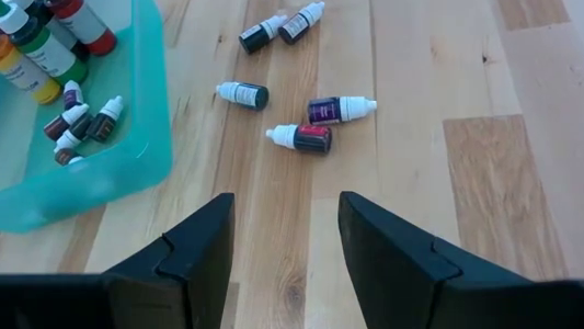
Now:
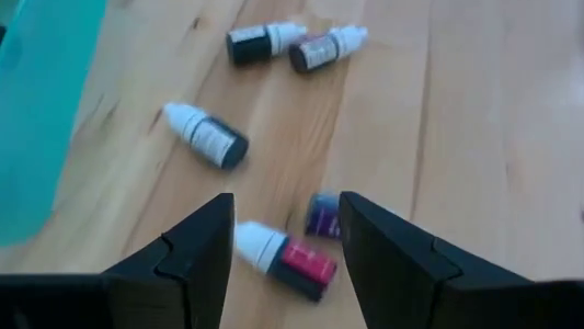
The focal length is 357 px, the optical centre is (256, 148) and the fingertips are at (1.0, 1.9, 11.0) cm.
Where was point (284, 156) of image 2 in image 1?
[291, 92]
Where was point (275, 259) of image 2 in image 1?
[295, 136]
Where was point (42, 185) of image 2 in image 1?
[164, 148]
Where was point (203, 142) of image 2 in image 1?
[242, 97]
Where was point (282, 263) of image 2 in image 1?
[299, 137]
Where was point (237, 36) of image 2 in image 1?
[245, 35]
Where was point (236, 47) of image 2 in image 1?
[246, 42]
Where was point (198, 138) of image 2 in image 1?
[239, 96]
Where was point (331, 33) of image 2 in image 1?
[300, 12]
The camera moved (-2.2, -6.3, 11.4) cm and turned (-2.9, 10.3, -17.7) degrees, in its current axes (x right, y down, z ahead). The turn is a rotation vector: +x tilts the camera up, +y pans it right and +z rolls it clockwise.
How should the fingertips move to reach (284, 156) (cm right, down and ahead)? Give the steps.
In image 1: (291, 92)
Lens distortion: small
Corrected for the turn = (291, 92) rotated by (2.9, -10.3, 17.7) degrees = (246, 77)
Parallax in y = 77 - 156 = -79 px
Pixels from centre = 77 - 148 = -71 px
Depth = (focal length * move down - pixels from centre * move ahead) / parallax = (357 * (-6.3) - (-71) * 11.4) / (-79) = (-2249.1 - (-809.4)) / (-79) = -1439.7 / (-79) = 18.2 cm
Right of the camera = (x - centre x) * depth / focal length = (284 - 256) * 18.2 / 357 = 1.4 cm
Down from the camera = (y - centre y) * depth / focal length = (156 - 148) * 18.2 / 357 = 0.4 cm
From the fingertips = (right, down, depth) - fingertips = (1.4, 0.4, 18.2) - (1.0, 1.9, 11.0) = (0.4, -1.5, 7.2) cm
Between the fingers? no
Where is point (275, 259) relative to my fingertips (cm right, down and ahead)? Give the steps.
In image 1: (295, 136)
Lens distortion: small
Corrected for the turn = (295, 136) rotated by (2.9, -10.3, 17.7) degrees = (236, 121)
Parallax in y = 121 - 259 = -138 px
Pixels from centre = 121 - 148 = -27 px
Depth = (focal length * move down - pixels from centre * move ahead) / parallax = (357 * (-6.3) - (-27) * 11.4) / (-138) = (-2249.1 - (-307.8)) / (-138) = -1941.3 / (-138) = 14.1 cm
Right of the camera = (x - centre x) * depth / focal length = (275 - 256) * 14.1 / 357 = 0.8 cm
Down from the camera = (y - centre y) * depth / focal length = (259 - 148) * 14.1 / 357 = 4.4 cm
From the fingertips = (right, down, depth) - fingertips = (0.8, 4.4, 14.1) - (1.0, 1.9, 11.0) = (-0.2, 2.5, 3.1) cm
Between the fingers? no
